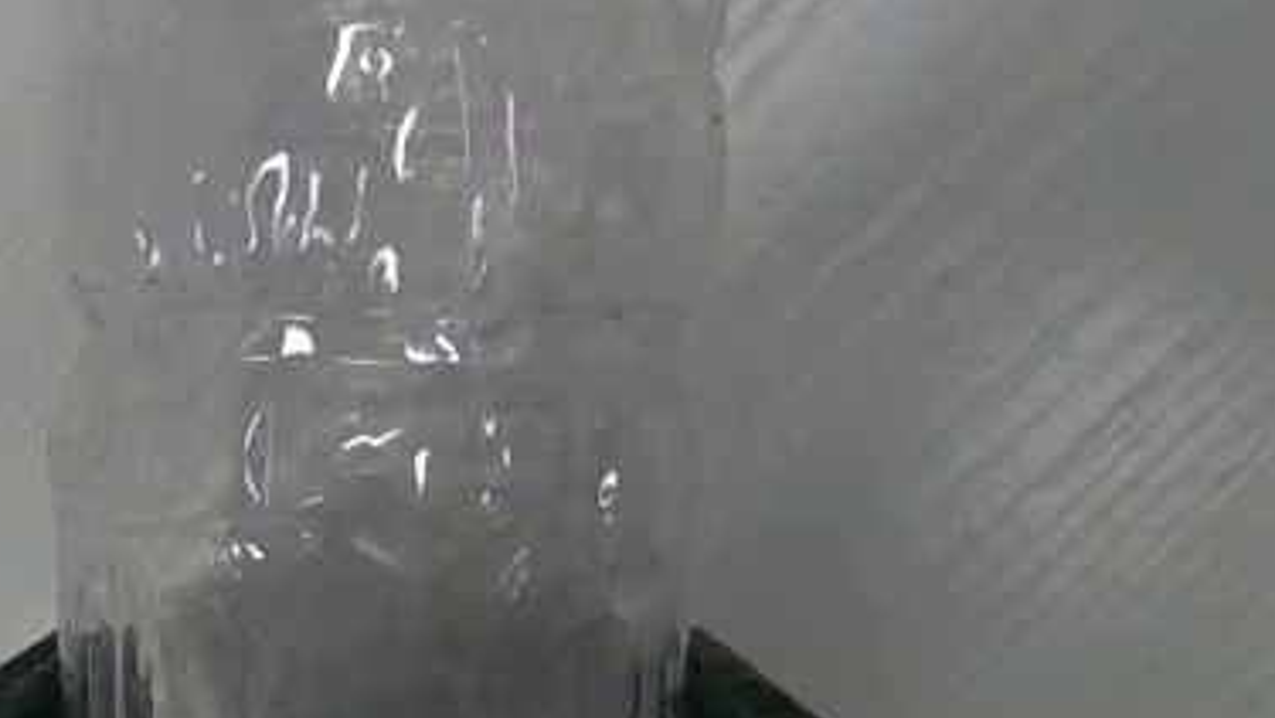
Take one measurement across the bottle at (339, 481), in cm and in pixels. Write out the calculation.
Actual span ≈ 7.8 cm
Opposite edges: (55, 478), (691, 486)
Apparent span = sqrt((691 - 55)^2 + (486 - 478)^2) = 636 px
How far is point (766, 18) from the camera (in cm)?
15.3
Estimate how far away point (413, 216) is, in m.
0.134
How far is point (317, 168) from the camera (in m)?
0.135
